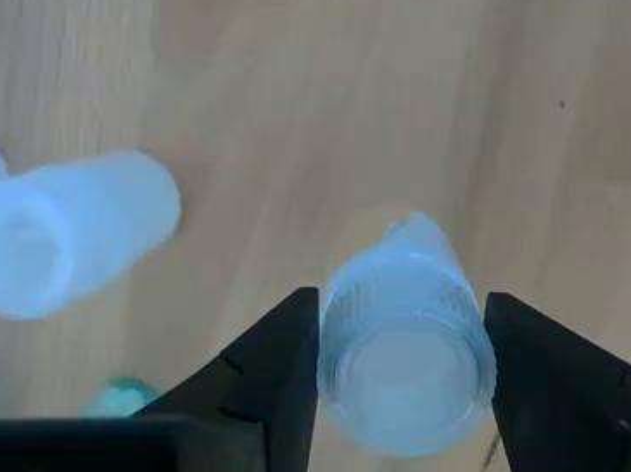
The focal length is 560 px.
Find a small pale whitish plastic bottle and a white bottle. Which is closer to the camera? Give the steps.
Small pale whitish plastic bottle: pixel (407, 370), depth: about 9.5 cm
White bottle: pixel (52, 229), depth: about 11.9 cm
Depths: 9.5 < 11.9
Closer to the camera: small pale whitish plastic bottle
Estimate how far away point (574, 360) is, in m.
0.07
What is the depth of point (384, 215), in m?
0.18
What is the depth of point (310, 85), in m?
0.17
